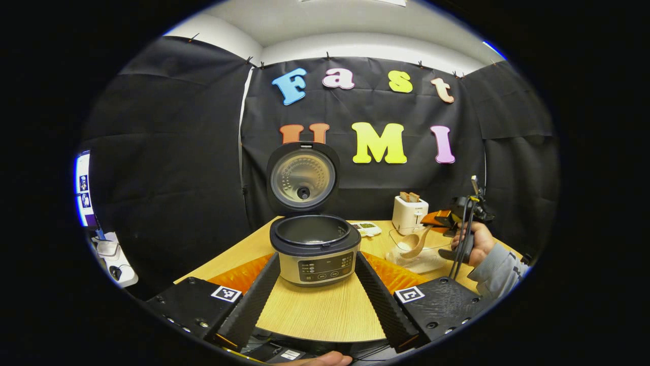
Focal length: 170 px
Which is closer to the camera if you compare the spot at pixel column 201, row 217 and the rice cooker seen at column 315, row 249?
The rice cooker seen at column 315, row 249
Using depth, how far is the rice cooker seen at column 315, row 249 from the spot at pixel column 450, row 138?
108.9 cm
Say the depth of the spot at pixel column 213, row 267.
34.9 cm
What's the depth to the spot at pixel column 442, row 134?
80.0 cm
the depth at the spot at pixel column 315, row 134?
97.0 cm
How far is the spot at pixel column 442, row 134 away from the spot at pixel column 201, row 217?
160.4 cm
